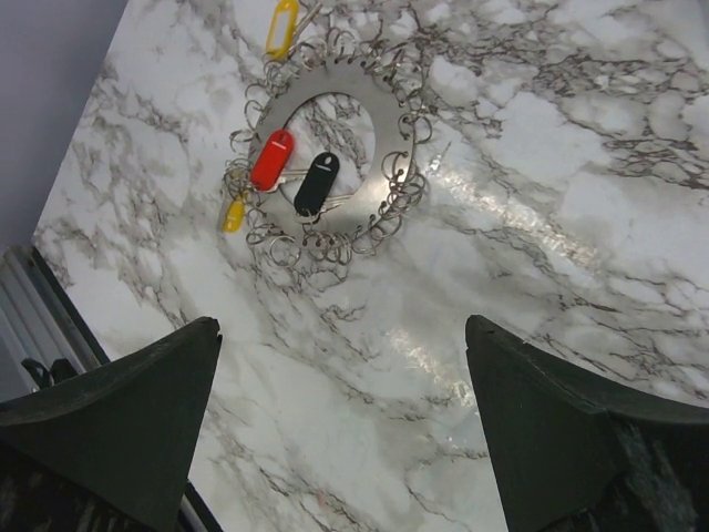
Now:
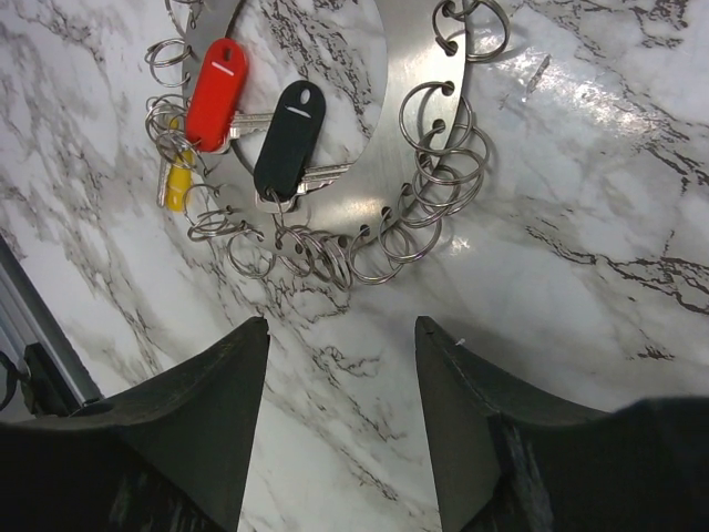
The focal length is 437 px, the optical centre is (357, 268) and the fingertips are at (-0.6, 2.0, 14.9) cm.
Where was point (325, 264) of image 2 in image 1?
[334, 252]
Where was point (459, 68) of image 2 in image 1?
[410, 146]
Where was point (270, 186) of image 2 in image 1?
[305, 207]
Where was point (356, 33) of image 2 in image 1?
[358, 129]
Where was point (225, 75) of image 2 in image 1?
[280, 149]
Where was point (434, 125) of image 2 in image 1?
[399, 171]
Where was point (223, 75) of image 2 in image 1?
[278, 149]
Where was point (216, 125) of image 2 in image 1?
[271, 176]
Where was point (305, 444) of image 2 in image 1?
[309, 381]
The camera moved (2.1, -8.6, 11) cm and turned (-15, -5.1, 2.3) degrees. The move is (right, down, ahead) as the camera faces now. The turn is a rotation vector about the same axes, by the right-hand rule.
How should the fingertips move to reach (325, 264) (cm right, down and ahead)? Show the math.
Match in image 1: (334, 252)
Lens distortion: small
Corrected for the turn = (334, 252) rotated by (15, 5.1, -2.3) degrees = (370, 134)
Shift in y = 134 - 264 = -130 px
Pixels from centre = 134 - 268 = -134 px
Depth = (focal length * move down - pixels from centre * move ahead) / shift = (437 * (-8.6) - (-134) * 11) / (-130) = (-3758.2 - (-1474)) / (-130) = -2284.2 / (-130) = 17.6 cm
Right of the camera = (x - centre x) * depth / focal length = (325 - 357) * 17.6 / 437 = -1.3 cm
Down from the camera = (y - centre y) * depth / focal length = (264 - 268) * 17.6 / 437 = -0.2 cm
Offset = (right, down, depth) - fingertips = (-1.3, -0.2, 17.6) - (-0.6, 2.0, 14.9) = (-0.7, -2.2, 2.7) cm
Between the fingers? no
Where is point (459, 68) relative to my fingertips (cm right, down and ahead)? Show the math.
Match in image 1: (410, 146)
Lens distortion: small
Corrected for the turn = (410, 146) rotated by (15, 5.1, -2.3) degrees = (451, 3)
Shift in y = 3 - 68 = -65 px
Pixels from centre = 3 - 268 = -265 px
Depth = (focal length * move down - pixels from centre * move ahead) / shift = (437 * (-8.6) - (-265) * 11) / (-65) = (-3758.2 - (-2915)) / (-65) = -843.2 / (-65) = 13.0 cm
Right of the camera = (x - centre x) * depth / focal length = (459 - 357) * 13.0 / 437 = 3.0 cm
Down from the camera = (y - centre y) * depth / focal length = (68 - 268) * 13.0 / 437 = -5.9 cm
Offset = (right, down, depth) - fingertips = (3.0, -5.9, 13.0) - (-0.6, 2.0, 14.9) = (3.6, -7.9, -1.9) cm
Between the fingers? no
